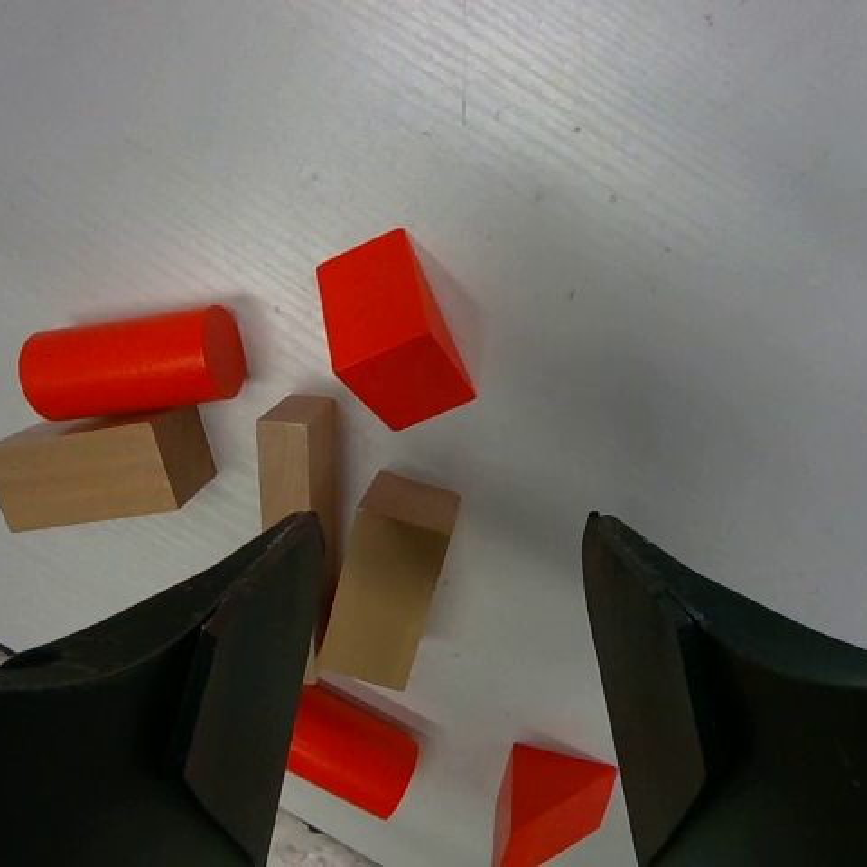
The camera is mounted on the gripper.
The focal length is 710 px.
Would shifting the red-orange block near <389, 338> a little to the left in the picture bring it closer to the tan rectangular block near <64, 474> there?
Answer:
yes
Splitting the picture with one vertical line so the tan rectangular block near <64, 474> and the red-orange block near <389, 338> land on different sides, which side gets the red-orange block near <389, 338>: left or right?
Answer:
right
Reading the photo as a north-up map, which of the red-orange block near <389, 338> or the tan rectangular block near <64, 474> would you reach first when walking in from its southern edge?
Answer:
the tan rectangular block
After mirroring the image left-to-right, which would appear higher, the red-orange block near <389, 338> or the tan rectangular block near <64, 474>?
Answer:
the red-orange block
